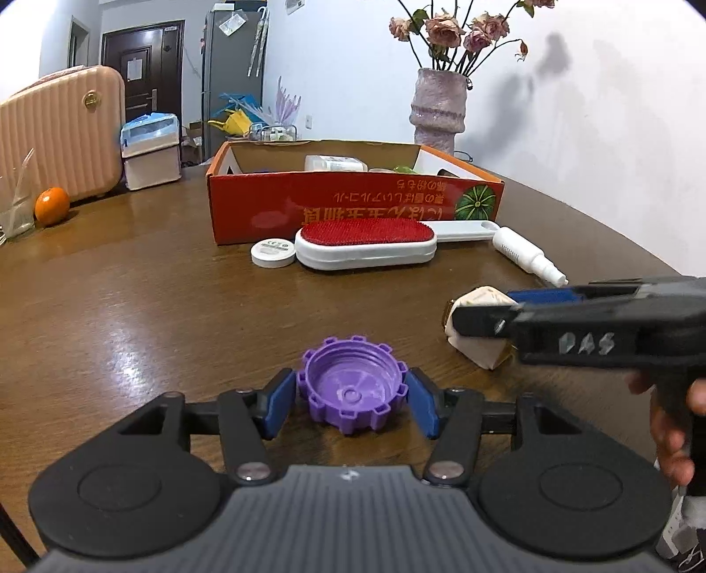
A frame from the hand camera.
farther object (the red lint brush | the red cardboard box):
The red cardboard box
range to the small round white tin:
0.273 m
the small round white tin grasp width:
0.039 m
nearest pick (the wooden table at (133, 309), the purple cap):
The purple cap
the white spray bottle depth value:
0.300 m
